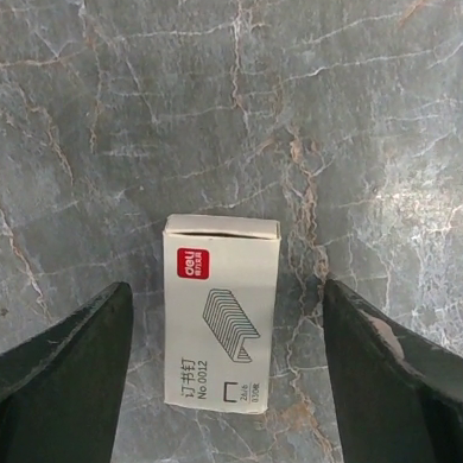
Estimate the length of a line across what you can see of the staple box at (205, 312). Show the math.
Real span ≈ 2.9 cm
Edge pixels: (165, 310), (272, 317)
Span in pixels = sqrt((272 - 165)^2 + (317 - 310)^2) = 107 px
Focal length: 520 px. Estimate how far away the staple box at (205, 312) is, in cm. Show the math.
Distance from the camera = focal length * real span / span in pixels = 520 * 2.9 / 107 = 14.1 cm
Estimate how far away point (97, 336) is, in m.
0.107
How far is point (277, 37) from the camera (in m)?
0.128
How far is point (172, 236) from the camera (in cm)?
13.2
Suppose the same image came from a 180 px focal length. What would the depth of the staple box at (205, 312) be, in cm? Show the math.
Distance from the camera = focal length * real span / span in pixels = 180 * 2.9 / 107 = 4.9 cm
